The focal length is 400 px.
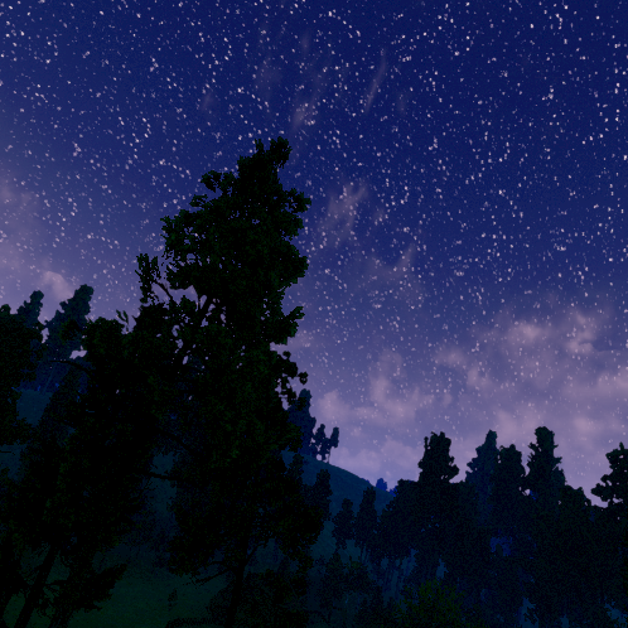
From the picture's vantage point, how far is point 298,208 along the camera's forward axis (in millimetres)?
31192

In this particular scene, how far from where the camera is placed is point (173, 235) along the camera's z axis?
2076 centimetres

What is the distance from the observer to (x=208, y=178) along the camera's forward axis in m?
31.9

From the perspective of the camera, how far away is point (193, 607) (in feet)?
248
